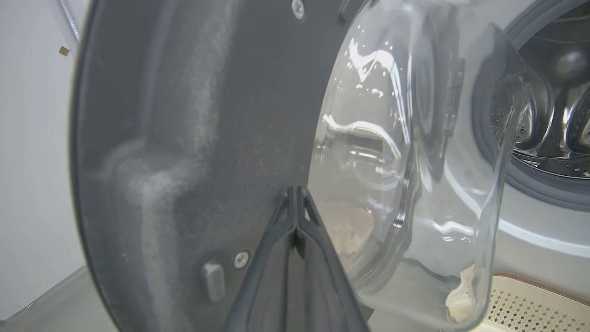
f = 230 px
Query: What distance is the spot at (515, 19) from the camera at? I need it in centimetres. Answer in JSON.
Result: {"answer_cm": 28.6}
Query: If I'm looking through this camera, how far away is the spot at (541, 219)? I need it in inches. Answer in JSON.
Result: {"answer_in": 14.5}
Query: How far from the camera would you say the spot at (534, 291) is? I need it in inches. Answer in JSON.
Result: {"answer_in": 15.5}
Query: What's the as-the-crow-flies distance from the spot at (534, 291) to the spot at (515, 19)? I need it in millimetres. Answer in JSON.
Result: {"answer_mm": 470}
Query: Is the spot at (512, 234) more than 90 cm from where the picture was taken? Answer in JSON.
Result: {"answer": false}
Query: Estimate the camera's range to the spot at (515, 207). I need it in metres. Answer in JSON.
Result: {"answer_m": 0.386}
